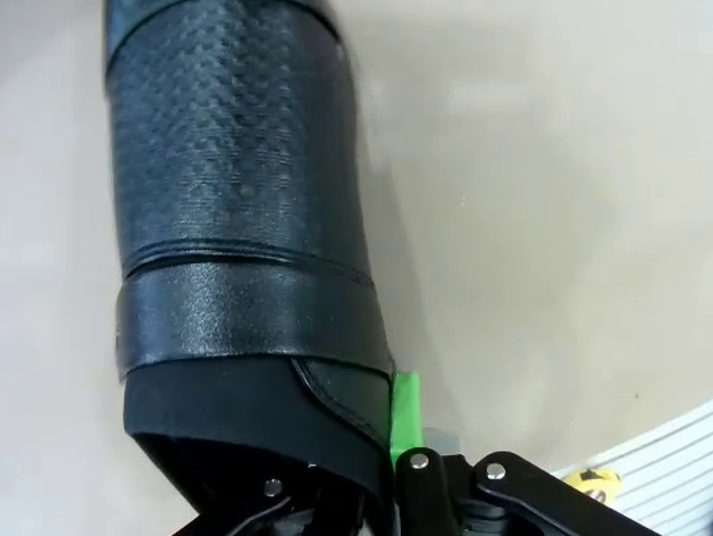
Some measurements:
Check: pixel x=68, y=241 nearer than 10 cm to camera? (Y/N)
N.
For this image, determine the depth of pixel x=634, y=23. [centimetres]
15.0
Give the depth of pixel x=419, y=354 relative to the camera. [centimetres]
20.5
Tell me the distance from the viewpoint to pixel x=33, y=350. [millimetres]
219
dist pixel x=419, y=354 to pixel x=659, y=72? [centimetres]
15.8
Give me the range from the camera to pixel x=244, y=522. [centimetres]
9.3
